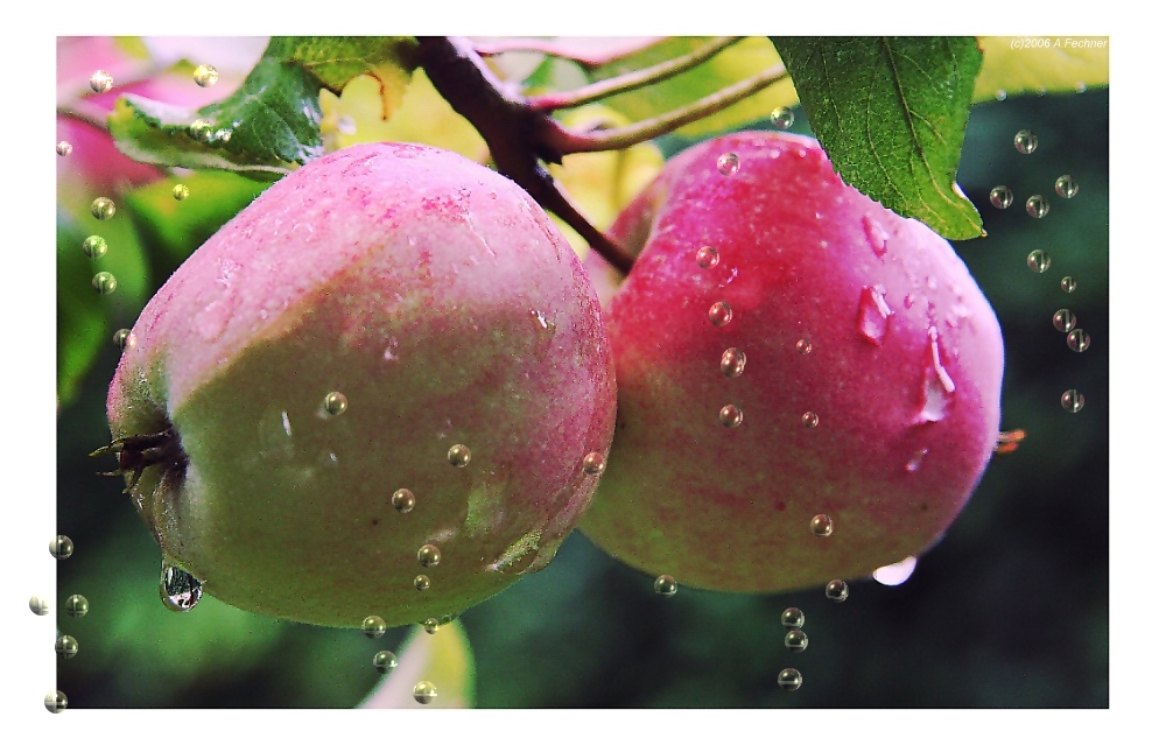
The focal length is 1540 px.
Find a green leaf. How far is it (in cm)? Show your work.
Pixel: (264, 109)
Edge pixels: (126, 153), (413, 55)
Apparent span = √((413 − 126)² + (153 − 55)²) = 303 px
Real span ≈ 4.6 cm
Depth = focal length × real span ÷ apparent span = 1540 × 4.6 ÷ 303 = 23.4 cm
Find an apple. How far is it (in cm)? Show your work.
Pixel: (369, 392)
Edge pixels: (152, 528), (578, 262)
Apparent span = √((578 − 152)² + (528 − 262)²) = 502 px
Real span ≈ 6.5 cm
Depth = focal length × real span ÷ apparent span = 1540 × 6.5 ÷ 502 = 19.9 cm
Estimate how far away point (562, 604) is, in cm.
27.8
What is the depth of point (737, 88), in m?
0.253
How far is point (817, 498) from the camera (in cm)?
22.8
